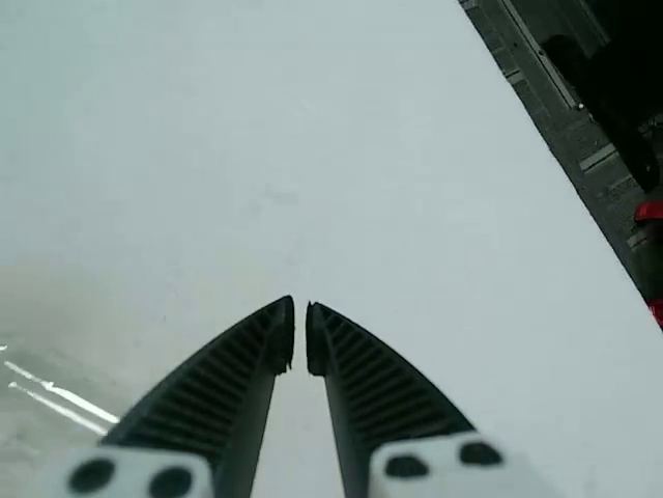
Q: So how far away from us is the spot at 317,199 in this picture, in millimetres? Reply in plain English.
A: From where the picture was taken, the spot at 317,199 is about 320 mm away.
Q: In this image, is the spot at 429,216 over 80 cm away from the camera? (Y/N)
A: N.
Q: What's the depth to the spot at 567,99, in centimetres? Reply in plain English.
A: The estimated depth of the spot at 567,99 from the camera is 139.9 cm.
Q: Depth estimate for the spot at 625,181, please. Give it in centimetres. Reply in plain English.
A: The spot at 625,181 sits 137.3 cm from the camera.
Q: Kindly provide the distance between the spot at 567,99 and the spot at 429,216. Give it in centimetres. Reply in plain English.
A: The straight-line distance between the spot at 567,99 and the spot at 429,216 is 129.7 cm.
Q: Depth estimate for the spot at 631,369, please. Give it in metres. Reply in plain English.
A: The camera is separated from the spot at 631,369 by 0.341 m.
